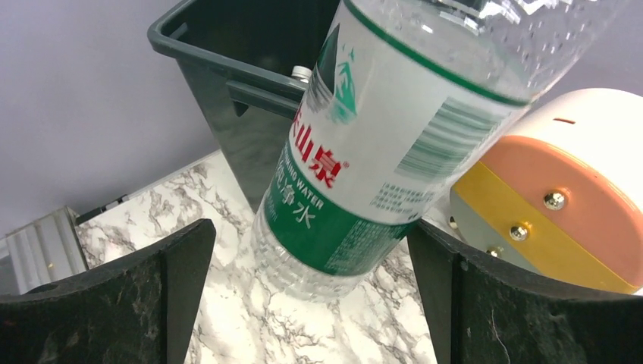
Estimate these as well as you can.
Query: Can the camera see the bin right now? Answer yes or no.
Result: Yes
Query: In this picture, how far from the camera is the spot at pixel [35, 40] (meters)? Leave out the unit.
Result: 0.400
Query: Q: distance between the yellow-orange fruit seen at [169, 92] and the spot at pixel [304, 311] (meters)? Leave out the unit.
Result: Yellow-orange fruit not found
